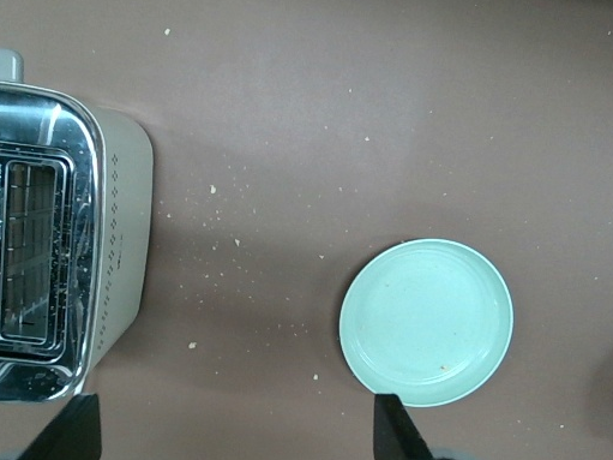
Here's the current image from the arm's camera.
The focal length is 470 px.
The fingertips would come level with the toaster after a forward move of 8.0 inches.
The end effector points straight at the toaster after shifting 7.0 inches to the left and 2.9 inches up.
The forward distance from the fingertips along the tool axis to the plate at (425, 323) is 14.7 inches.
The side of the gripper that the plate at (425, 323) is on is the right.
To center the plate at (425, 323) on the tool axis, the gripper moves 7.6 inches to the right and 3.3 inches down.
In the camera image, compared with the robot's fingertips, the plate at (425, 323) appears higher.
